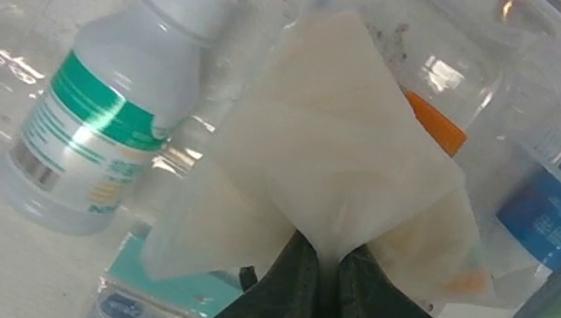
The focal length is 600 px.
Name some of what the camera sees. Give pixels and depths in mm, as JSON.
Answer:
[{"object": "green label", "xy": [112, 94], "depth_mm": 197}, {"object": "beige flat packet", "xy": [337, 142], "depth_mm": 130}]

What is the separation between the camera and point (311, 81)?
13.3 cm

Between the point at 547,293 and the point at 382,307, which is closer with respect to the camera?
the point at 382,307

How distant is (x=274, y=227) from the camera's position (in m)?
0.140

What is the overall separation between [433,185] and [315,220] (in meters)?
0.029

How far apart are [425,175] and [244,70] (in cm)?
12.3

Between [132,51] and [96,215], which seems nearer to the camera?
[132,51]

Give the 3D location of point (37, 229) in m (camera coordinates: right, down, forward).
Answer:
(-0.102, 0.030, 0.262)

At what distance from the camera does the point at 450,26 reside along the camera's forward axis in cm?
23.2

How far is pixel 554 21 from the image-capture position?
230mm

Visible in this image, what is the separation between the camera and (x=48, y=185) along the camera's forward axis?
21.0 cm

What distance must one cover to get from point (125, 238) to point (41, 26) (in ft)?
0.301

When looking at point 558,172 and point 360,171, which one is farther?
point 558,172

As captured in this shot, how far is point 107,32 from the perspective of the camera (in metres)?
0.198

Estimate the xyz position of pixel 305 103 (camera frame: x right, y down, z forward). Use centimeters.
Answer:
(0.6, -1.2, 13.3)

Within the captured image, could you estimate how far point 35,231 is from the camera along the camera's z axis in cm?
26.3

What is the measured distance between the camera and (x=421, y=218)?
0.442 feet
